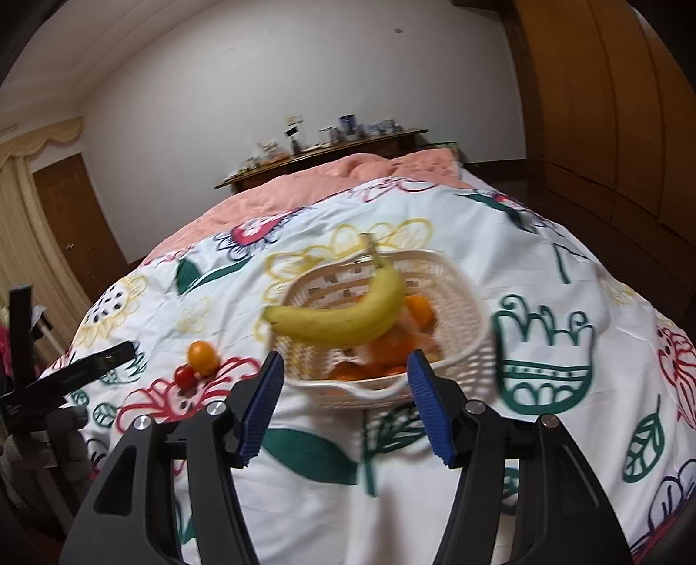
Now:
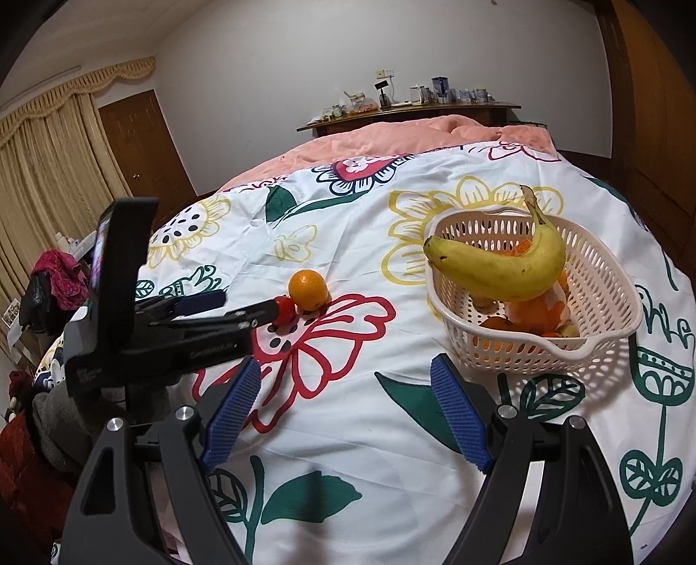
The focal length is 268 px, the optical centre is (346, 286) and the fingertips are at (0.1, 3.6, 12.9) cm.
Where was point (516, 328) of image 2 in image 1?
[359, 371]
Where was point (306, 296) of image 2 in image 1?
[199, 364]
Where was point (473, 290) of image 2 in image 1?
[305, 346]
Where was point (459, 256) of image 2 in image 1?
[285, 320]
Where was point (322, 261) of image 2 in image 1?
[214, 330]
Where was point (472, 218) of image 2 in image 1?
[319, 275]
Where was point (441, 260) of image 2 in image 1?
[272, 326]
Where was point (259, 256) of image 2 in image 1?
[167, 331]
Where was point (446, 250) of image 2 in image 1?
[275, 317]
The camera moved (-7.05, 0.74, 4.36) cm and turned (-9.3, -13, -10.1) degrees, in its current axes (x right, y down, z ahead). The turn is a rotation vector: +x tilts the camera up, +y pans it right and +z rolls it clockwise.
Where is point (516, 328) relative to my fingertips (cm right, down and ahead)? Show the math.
Match in image 1: (359, 371)
Lens distortion: too large to triangulate
Estimated depth ≈ 16.2 cm
Right of the camera ≈ 12.2 cm
Down from the camera ≈ 3.0 cm
From the fingertips = (right, down, depth) - fingertips = (12.2, 3.0, 16.2) - (0.1, 3.6, 12.9) = (12.1, -0.6, 3.3) cm
Between the fingers? no
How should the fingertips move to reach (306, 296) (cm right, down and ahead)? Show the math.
Match in image 1: (199, 364)
Lens distortion: too large to triangulate
Estimated depth ≈ 25.1 cm
Right of the camera = (x - centre x) × depth / focal length = (306 - 346) × 25.1 / 268 = -3.7 cm
Down from the camera = (y - centre y) × depth / focal length = (296 - 286) × 25.1 / 268 = 0.9 cm
From the fingertips = (right, down, depth) - fingertips = (-3.7, 0.9, 25.1) - (0.1, 3.6, 12.9) = (-3.8, -2.7, 12.2) cm
Between the fingers? no
